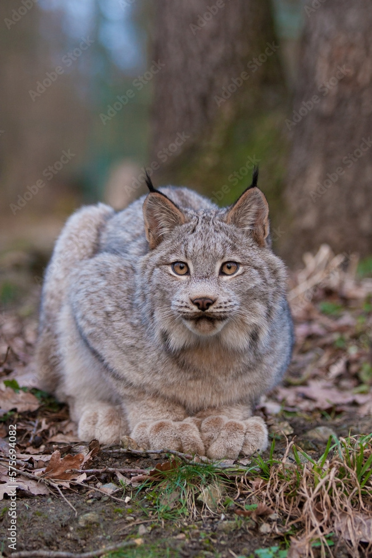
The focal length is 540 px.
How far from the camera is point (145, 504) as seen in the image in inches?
111

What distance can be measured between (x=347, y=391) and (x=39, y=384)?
272cm

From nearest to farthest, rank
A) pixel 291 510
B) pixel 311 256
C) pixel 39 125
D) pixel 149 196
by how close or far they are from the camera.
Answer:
pixel 291 510 → pixel 149 196 → pixel 311 256 → pixel 39 125

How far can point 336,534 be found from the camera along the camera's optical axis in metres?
2.53

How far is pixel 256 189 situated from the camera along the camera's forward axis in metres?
3.41

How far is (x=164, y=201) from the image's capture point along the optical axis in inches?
139

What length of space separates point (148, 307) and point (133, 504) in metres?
1.23

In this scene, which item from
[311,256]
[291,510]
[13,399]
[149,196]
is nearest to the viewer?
[291,510]

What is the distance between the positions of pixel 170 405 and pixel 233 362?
20.9 inches

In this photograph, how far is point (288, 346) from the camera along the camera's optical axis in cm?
401

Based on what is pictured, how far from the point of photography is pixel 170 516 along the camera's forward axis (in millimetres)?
2689

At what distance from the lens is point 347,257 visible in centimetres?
709

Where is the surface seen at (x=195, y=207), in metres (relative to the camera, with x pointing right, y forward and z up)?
(0.08, 4.41, 0.58)

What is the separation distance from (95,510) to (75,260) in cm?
230

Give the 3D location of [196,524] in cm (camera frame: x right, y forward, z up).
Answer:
(5, 265, -120)

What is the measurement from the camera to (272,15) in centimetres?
805

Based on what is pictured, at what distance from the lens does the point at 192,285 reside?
3191mm

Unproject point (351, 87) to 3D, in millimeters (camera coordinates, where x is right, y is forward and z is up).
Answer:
(2058, 6719, 2380)

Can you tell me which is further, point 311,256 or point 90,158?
point 90,158

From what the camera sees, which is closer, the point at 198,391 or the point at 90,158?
the point at 198,391

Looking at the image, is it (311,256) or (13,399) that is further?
(311,256)

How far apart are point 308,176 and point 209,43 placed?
246 cm

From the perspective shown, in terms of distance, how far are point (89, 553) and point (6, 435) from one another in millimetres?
1549
